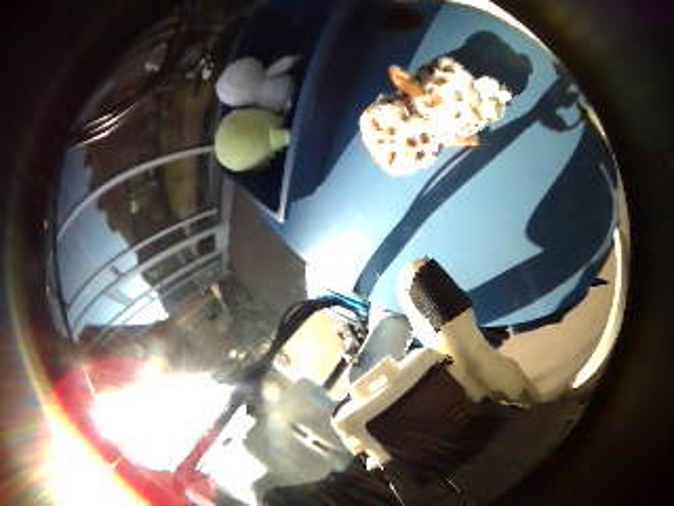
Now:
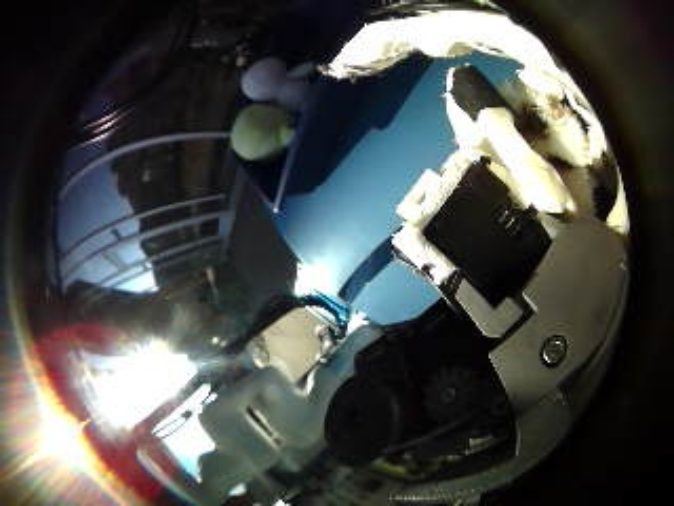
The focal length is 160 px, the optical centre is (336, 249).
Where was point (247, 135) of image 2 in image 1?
[232, 145]
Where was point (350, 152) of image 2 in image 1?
[349, 145]
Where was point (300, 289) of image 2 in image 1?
[312, 292]
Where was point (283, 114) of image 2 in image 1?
[267, 116]
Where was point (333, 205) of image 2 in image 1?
[339, 203]
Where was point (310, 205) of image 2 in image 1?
[311, 207]
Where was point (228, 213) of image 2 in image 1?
[223, 228]
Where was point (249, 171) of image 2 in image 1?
[240, 182]
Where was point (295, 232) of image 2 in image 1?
[299, 237]
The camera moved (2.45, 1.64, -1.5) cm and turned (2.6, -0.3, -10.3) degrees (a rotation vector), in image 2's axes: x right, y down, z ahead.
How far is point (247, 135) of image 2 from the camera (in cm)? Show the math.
In image 1: (232, 145)
Lens distortion: too large to triangulate
Estimated depth ≈ 22.4 cm
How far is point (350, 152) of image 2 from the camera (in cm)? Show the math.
In image 1: (349, 145)
Lens distortion: too large to triangulate
Estimated depth ≈ 24.1 cm
